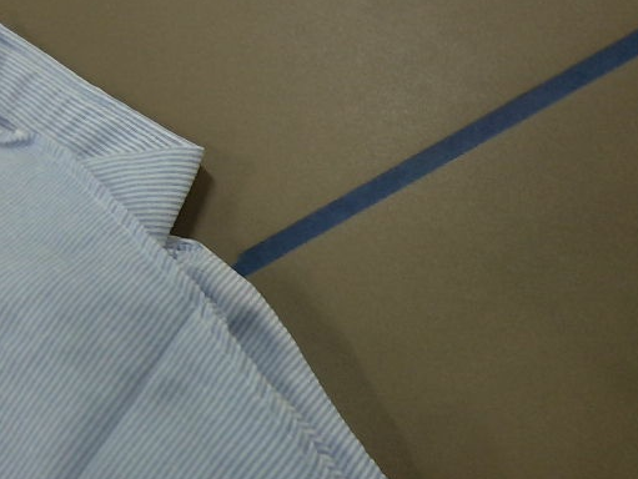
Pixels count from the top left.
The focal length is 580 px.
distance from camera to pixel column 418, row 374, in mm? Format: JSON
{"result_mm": 189}
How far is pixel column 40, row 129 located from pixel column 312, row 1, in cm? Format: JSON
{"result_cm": 13.7}
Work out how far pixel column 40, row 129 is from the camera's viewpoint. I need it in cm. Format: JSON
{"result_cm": 27.0}
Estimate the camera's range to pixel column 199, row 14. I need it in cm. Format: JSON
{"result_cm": 27.8}
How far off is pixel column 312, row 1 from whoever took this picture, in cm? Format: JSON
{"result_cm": 26.4}
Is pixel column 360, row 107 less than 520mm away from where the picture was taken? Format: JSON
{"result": true}
